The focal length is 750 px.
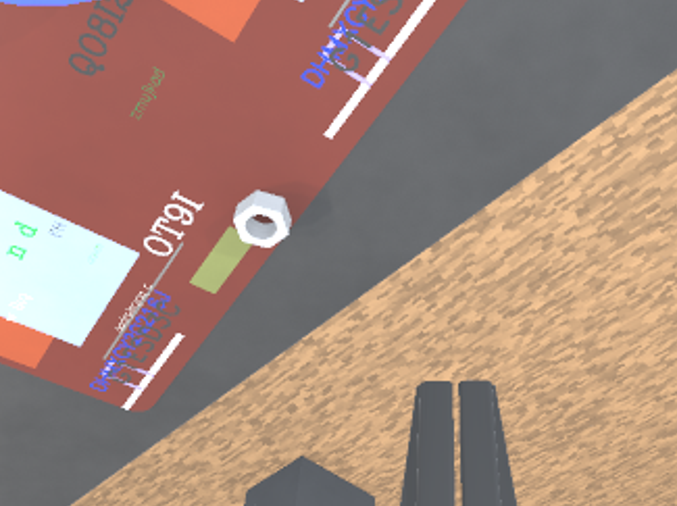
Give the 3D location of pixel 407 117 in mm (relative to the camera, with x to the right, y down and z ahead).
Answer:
(35, -68, 371)

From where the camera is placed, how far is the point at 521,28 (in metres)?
0.336

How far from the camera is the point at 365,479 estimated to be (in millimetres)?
2205

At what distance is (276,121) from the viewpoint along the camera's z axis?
37.8cm

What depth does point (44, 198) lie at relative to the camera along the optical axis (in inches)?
16.51

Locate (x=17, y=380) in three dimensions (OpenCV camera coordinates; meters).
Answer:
(-0.202, 0.080, 0.517)

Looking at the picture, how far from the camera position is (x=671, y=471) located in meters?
2.119

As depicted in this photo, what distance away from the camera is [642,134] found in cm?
141.0

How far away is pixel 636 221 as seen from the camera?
154.9cm

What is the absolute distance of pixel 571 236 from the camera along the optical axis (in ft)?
5.204
